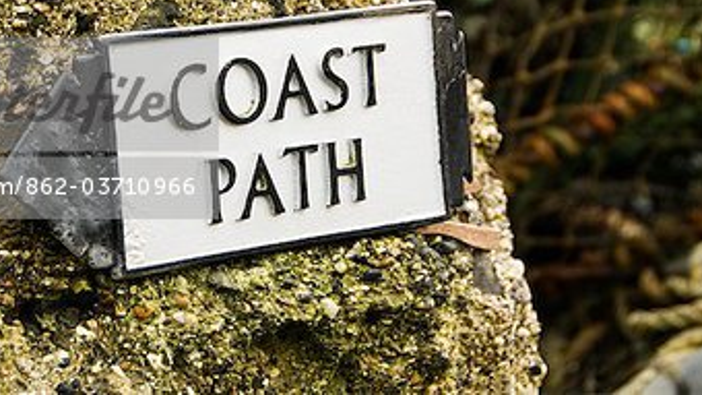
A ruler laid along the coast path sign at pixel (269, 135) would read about 27.0 cm.
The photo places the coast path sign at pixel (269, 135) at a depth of 117.6 cm.
